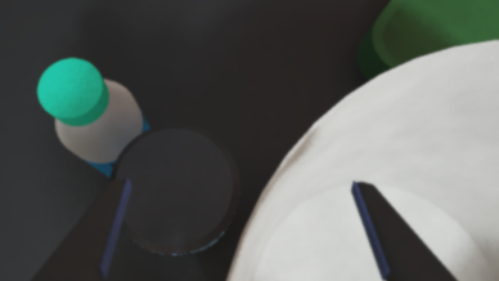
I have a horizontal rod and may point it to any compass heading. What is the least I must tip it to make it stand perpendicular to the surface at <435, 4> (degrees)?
90
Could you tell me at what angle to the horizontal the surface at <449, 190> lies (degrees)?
78
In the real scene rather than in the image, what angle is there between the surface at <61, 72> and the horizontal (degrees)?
0
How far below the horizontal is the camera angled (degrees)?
74
